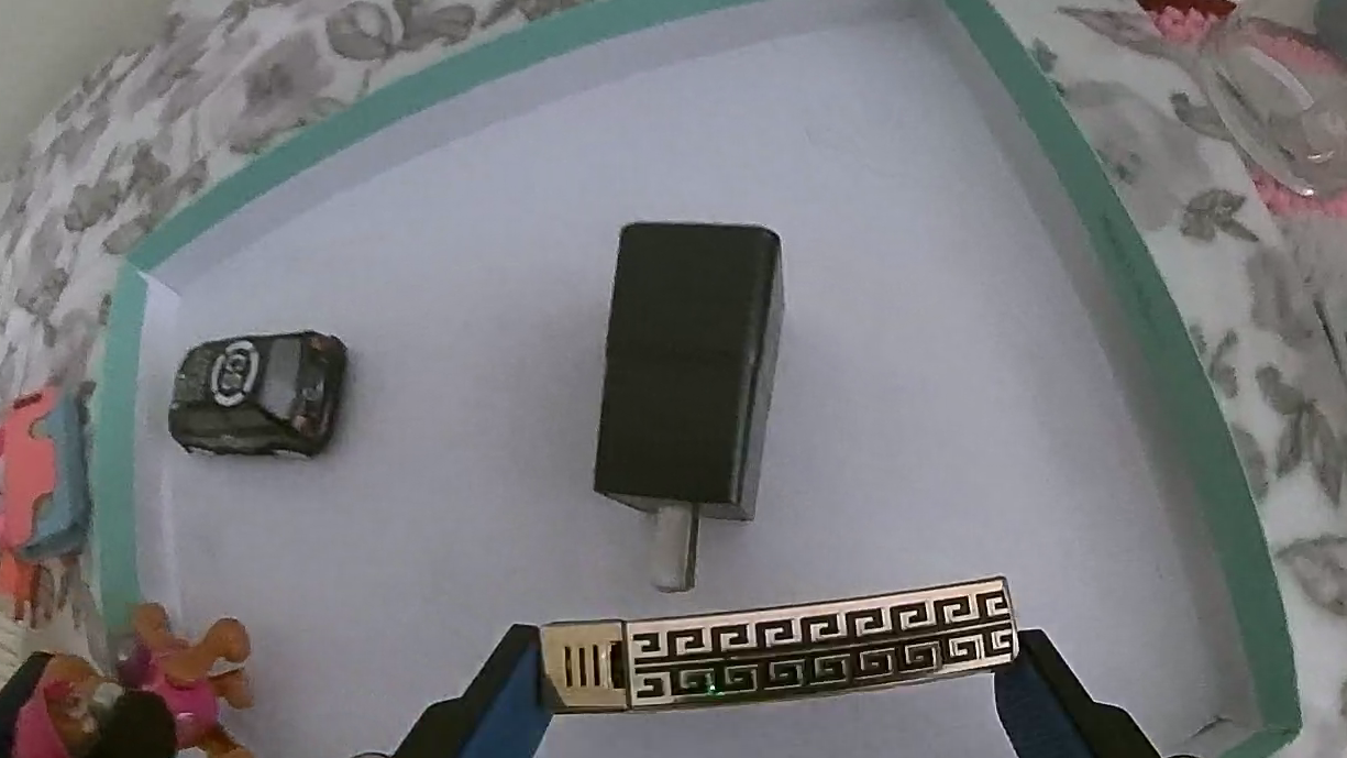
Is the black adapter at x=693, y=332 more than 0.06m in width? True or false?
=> false
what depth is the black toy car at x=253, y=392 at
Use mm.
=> 131mm
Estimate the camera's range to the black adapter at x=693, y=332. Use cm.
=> 11.5cm
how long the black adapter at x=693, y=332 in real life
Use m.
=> 0.066m
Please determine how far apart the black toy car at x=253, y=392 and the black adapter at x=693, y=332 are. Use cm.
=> 11.5cm
